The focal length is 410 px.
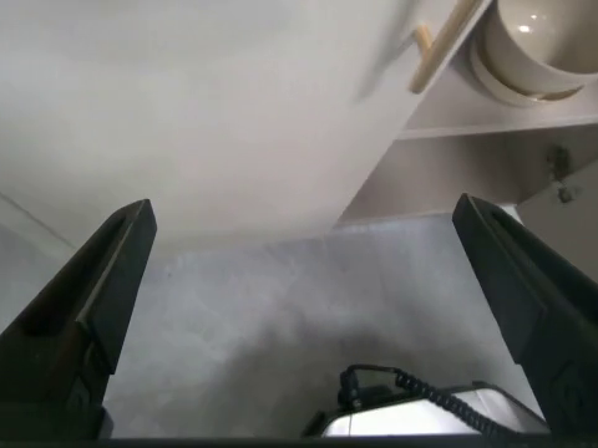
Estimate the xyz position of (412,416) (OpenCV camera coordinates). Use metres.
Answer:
(0.145, 0.246, 0.522)

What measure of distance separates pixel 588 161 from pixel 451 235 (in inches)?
11.55

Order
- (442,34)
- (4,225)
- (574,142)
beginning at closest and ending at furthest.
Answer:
(442,34)
(4,225)
(574,142)

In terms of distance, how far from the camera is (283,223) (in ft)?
2.11

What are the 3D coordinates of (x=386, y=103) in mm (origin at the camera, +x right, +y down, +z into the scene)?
(77, -106, 364)

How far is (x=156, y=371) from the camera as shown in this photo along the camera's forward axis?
710 millimetres

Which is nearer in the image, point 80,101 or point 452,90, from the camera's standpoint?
point 80,101

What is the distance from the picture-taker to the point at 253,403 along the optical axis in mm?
724

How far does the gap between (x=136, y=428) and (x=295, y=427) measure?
0.912 feet

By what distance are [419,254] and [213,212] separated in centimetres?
50.1

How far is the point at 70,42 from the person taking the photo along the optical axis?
8.91 inches

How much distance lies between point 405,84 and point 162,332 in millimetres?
606

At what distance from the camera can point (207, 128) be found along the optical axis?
341 millimetres

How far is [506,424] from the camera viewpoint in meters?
0.55

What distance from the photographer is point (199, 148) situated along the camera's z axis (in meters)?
0.37

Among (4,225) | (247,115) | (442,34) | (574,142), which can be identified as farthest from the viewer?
(574,142)

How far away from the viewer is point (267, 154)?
0.41 meters

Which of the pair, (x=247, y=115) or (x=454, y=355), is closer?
(x=247, y=115)

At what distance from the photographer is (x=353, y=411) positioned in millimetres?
524

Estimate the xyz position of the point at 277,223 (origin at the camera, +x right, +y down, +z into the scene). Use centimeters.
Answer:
(-3.5, -0.1, 63.8)

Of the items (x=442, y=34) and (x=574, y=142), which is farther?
(x=574, y=142)

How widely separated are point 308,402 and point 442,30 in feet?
2.17

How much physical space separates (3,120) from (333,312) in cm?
64.3
